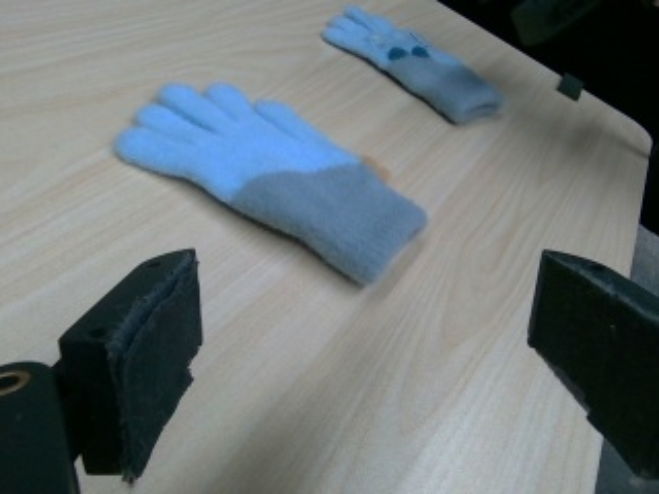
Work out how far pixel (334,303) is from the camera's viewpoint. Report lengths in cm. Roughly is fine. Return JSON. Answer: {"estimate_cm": 17}
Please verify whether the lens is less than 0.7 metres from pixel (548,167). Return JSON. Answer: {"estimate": true}
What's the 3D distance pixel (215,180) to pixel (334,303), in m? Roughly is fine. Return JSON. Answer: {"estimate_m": 0.07}
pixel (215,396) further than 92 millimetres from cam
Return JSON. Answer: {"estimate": true}
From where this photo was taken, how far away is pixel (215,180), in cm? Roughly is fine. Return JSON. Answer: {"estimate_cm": 18}
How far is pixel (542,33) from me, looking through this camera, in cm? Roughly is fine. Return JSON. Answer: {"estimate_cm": 23}
